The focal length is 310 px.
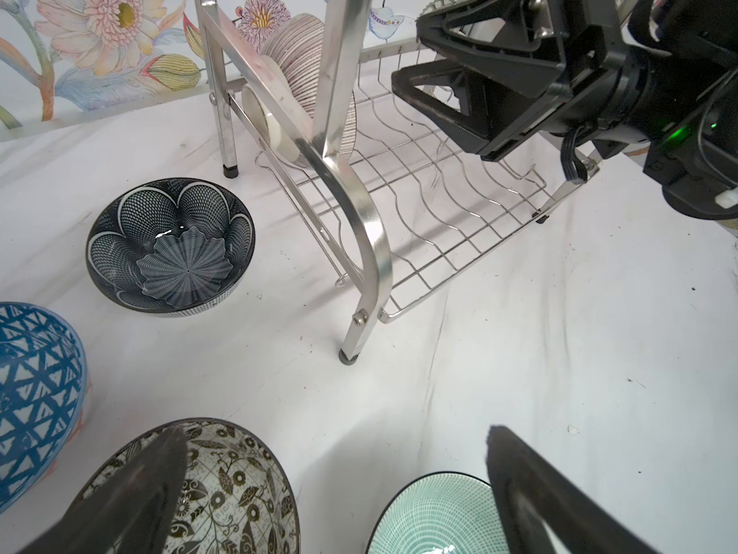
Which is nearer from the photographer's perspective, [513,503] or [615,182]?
[513,503]

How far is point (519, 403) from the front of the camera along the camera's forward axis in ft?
0.965

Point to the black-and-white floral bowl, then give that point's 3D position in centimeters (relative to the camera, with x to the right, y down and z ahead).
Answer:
(235, 484), at (-8.8, 12.5, 19.6)

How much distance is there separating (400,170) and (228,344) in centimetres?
28.3

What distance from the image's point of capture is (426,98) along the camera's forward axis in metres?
0.220

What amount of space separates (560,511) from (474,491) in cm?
15.3

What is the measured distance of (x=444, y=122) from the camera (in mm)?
225

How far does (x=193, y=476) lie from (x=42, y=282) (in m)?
0.200

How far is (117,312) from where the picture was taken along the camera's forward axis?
0.776ft

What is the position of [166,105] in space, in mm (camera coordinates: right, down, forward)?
(-253, -199, 356)

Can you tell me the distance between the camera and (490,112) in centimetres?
23.2

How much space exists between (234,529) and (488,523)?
0.526ft

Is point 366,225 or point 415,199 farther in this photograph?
point 415,199

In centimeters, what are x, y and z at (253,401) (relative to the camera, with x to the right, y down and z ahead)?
(-9.1, 9.0, 23.5)

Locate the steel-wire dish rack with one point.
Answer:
[371, 240]

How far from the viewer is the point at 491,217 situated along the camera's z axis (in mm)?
401

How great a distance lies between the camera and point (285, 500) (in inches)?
6.71

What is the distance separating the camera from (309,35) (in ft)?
0.722

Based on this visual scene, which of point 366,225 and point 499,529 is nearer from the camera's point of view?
point 366,225
